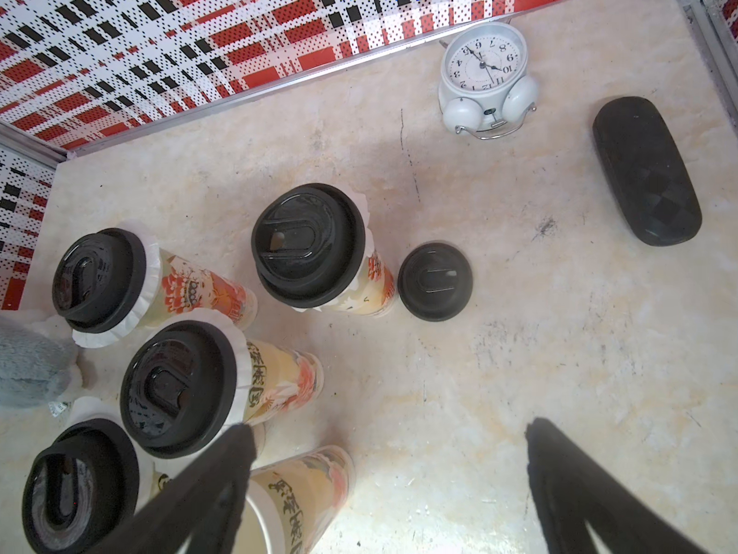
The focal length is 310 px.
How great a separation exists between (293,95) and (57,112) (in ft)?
1.609

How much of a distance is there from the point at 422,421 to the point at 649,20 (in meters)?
0.549

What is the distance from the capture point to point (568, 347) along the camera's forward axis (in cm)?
31.6

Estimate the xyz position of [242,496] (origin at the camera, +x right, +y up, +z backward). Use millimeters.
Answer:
(-37, -60, -94)

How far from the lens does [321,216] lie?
227 millimetres

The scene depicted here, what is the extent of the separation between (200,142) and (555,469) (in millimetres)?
667

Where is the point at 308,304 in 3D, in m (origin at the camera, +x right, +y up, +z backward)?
(-0.043, -0.019, -0.228)

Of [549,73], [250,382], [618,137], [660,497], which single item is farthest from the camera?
[549,73]

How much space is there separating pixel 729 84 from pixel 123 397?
26.91 inches

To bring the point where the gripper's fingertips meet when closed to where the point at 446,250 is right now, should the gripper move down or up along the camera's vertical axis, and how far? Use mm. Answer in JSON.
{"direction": "up", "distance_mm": 79}

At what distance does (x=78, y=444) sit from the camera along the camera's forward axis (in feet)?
0.782

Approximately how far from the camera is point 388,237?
1.352ft

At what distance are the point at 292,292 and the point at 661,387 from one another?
1.157 feet

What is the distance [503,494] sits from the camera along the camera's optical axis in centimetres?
30.5

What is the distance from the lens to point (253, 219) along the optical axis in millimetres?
493

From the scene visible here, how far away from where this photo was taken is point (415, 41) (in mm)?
495

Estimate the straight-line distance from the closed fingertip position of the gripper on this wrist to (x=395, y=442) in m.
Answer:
0.282

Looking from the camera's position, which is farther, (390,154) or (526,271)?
(390,154)

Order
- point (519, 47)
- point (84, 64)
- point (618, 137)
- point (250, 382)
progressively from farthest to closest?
point (84, 64), point (519, 47), point (618, 137), point (250, 382)

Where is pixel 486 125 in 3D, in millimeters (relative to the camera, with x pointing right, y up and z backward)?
(153, 183, -390)

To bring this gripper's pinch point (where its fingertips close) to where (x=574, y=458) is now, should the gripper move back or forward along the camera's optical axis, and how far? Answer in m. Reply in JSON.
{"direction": "back", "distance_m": 0.022}

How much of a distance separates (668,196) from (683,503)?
264mm

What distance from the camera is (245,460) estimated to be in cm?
9.6

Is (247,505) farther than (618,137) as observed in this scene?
No

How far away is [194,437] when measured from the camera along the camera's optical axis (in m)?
0.225

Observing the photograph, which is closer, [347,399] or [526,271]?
[526,271]

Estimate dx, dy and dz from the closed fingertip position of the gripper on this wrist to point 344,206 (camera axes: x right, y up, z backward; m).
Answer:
(-0.024, 0.098, -0.134)
